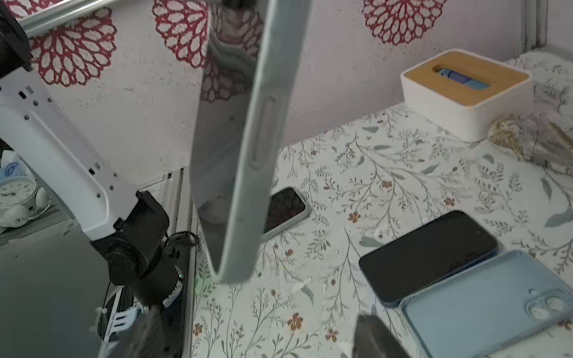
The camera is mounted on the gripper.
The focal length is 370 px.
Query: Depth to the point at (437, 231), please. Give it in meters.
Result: 0.479 m.
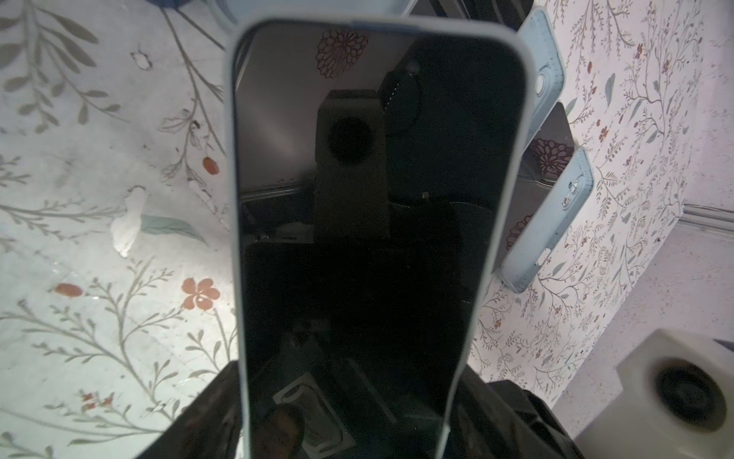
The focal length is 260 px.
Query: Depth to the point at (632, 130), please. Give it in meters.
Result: 0.325 m.
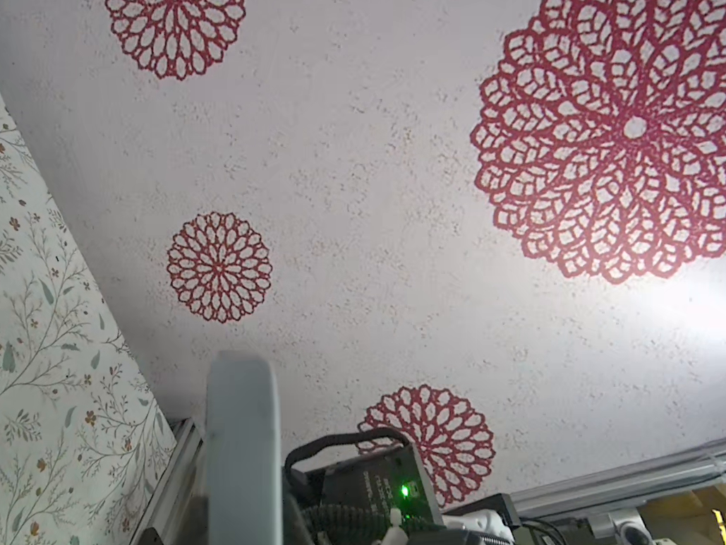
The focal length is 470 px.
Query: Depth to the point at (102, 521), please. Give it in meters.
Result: 0.506 m.
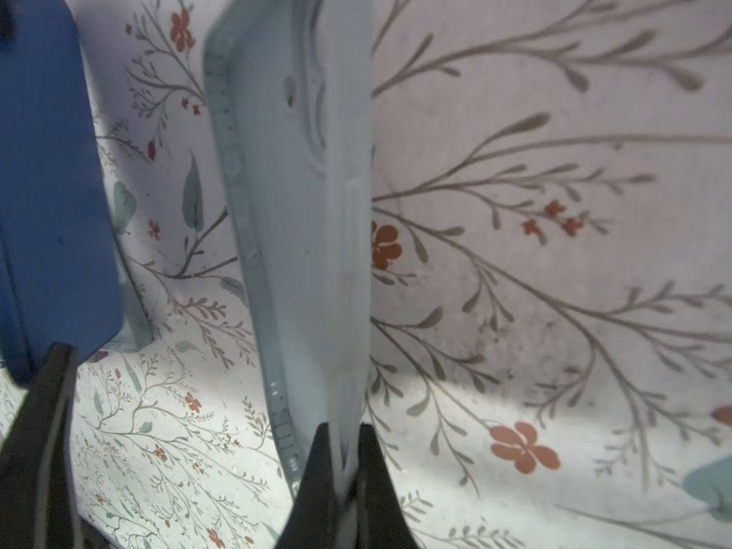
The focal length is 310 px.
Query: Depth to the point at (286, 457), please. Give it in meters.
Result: 0.151 m.
